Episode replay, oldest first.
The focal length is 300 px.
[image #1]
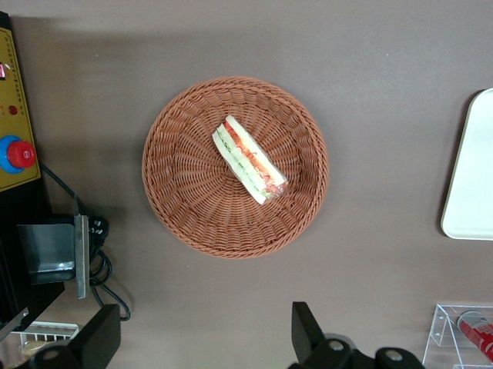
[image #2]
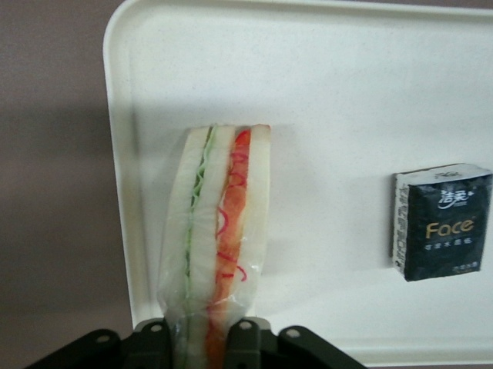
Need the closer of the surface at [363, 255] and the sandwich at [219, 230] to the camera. The sandwich at [219, 230].
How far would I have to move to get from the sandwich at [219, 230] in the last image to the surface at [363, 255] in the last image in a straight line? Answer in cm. 14.4 cm.
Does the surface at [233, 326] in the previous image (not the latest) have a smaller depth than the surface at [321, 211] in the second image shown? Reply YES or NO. NO.
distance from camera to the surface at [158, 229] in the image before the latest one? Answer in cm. 55.4 cm.
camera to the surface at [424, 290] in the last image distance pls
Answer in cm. 24.5 cm.
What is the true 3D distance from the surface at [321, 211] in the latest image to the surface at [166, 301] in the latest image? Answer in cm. 13.1 cm.
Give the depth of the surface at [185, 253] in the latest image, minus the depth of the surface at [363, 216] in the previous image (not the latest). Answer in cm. -41.4 cm.
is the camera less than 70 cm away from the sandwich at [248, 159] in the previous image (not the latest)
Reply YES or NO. YES.
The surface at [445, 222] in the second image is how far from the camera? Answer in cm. 19.5 cm.
